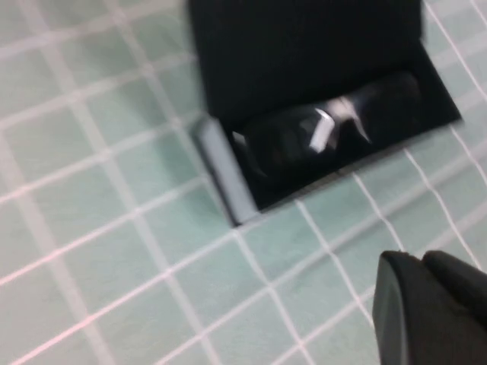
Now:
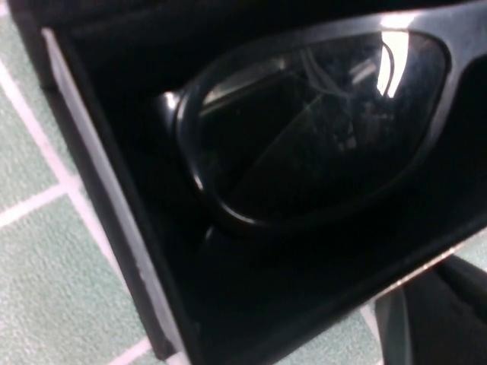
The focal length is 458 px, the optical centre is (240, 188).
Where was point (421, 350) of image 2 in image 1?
on the gripper
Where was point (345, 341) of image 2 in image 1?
[320, 225]
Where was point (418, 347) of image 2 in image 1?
on the gripper
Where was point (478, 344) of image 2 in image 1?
on the gripper
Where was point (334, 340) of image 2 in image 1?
[316, 224]
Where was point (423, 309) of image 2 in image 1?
on the gripper
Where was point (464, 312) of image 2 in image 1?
on the gripper
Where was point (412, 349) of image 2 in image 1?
on the gripper
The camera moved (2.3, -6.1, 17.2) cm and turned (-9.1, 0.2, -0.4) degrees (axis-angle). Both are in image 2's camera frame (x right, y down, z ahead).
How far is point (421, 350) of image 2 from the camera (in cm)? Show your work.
In image 1: it moves with the camera, so can't triangulate
Estimated depth ≈ 6.7 cm
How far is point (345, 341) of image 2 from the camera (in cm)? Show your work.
In image 1: (320, 225)
Lens distortion: small
With the camera's turn undone = (320, 225) rotated by (9.1, -0.2, 0.4) degrees = (318, 153)
Disparity in y = 153 - 341 = -188 px
Pixels from centre = 153 - 188 = -35 px
Depth = (focal length × move down - pixels from centre × move ahead) / disparity = (458 × (-6.1) - (-35) × 17.2) / (-188) = (-2793.8 - (-602)) / (-188) = -2191.8 / (-188) = 11.7 cm
